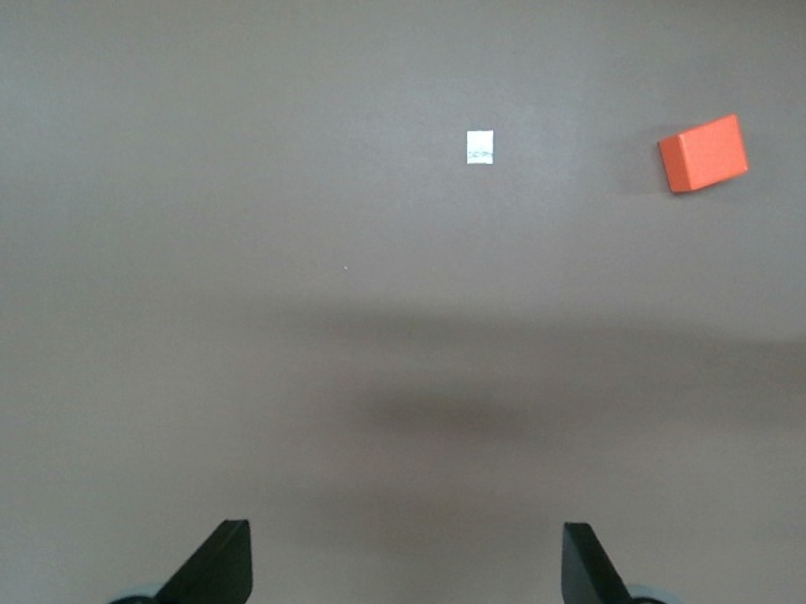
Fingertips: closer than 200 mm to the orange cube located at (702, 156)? no
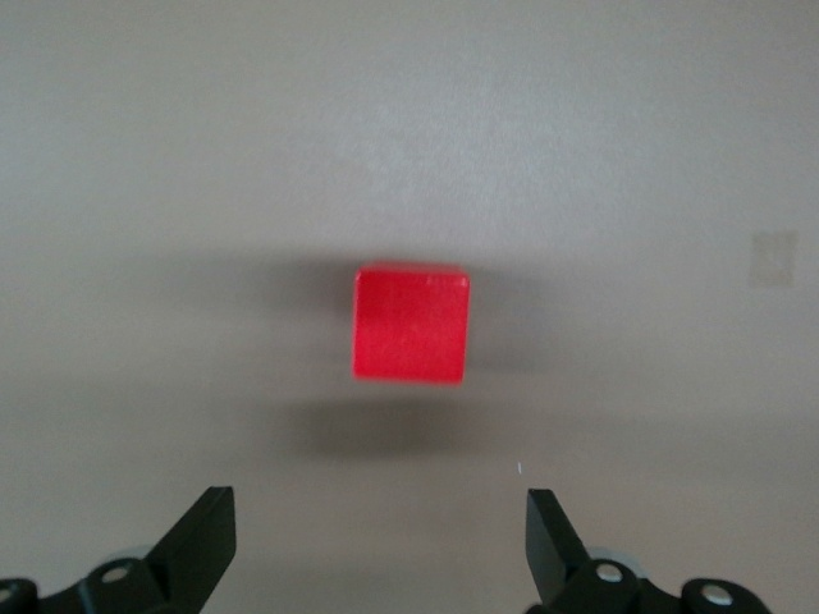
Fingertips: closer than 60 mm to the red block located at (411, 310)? no
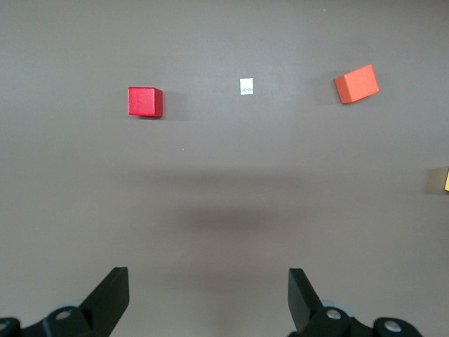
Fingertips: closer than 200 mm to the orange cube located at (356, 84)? no
